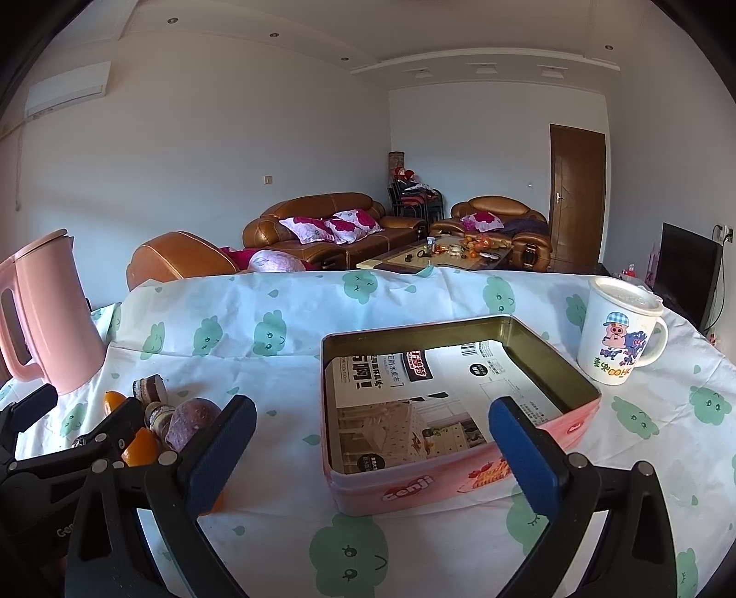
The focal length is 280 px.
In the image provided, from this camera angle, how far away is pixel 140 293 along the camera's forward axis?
1.108ft

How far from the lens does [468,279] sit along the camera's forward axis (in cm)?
34.4

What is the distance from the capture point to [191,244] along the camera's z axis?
1116 mm

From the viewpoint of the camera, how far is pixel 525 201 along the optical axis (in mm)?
3467

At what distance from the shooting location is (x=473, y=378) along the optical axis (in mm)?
256

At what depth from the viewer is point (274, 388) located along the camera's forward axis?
0.842ft

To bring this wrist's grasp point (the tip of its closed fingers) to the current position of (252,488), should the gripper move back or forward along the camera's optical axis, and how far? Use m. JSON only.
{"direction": "forward", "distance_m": 0.026}

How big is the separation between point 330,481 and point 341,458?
0.054 m

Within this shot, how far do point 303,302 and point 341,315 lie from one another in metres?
0.050

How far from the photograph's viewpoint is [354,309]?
0.331 meters

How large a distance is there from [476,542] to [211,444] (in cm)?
15.1

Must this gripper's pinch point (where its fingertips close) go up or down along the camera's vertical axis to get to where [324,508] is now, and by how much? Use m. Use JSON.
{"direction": "down", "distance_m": 0.084}

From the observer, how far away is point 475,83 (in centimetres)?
301.6

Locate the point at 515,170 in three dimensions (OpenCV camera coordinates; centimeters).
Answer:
(212.0, -214.5, 335.8)

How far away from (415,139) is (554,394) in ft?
15.586

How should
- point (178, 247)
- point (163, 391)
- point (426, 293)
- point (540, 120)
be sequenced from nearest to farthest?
point (163, 391) → point (426, 293) → point (178, 247) → point (540, 120)

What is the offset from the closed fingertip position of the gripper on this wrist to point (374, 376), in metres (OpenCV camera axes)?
(0.002, 0.019, 0.134)

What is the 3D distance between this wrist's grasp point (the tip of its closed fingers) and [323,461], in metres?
0.048

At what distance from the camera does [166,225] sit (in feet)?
5.900

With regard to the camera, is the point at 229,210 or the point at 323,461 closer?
the point at 323,461

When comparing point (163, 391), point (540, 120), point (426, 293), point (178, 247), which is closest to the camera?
point (163, 391)

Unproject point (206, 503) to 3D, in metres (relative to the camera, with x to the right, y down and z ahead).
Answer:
(-0.046, 0.052, 0.056)

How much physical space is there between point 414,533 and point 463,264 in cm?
172.0

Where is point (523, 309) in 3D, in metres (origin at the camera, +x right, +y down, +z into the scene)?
(0.193, -0.010, 0.321)

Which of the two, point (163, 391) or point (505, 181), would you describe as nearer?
point (163, 391)

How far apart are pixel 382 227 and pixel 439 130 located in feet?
6.812

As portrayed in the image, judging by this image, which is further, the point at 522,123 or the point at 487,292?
the point at 522,123
